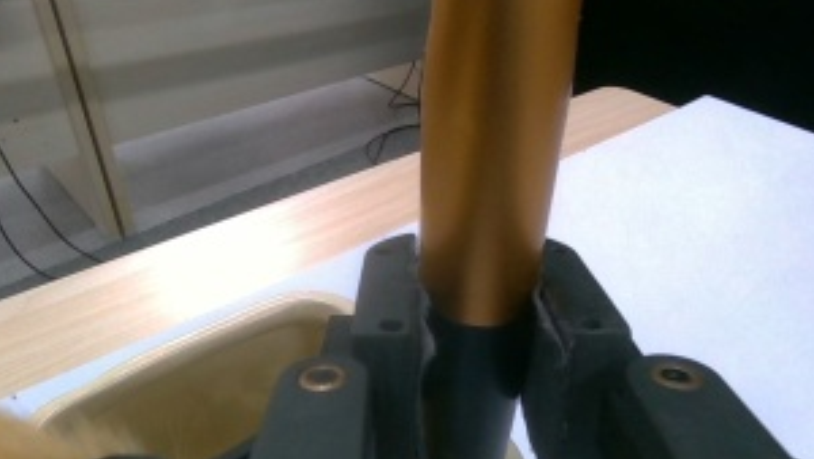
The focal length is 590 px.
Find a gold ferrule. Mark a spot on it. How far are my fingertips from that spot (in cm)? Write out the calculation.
Where the fingertips would meet: pixel (460, 286), depth ≈ 11.4 cm
Gold ferrule: pixel (508, 1), depth ≈ 6.8 cm
Ahead = object depth - fingertip depth = 6.8 - 11.4 = -4.6 cm
Right of the fingertips ≈ 0.2 cm
Down from the fingertips ≈ -3.6 cm
Straight-line distance = sqrt(ahead^2 + right^2 + down^2) = sqrt((-4.6)^2 + 0.2^2 + (-3.6)^2) = 5.8 cm
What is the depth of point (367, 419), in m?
0.064
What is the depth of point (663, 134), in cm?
49.5
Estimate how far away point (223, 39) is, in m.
1.356
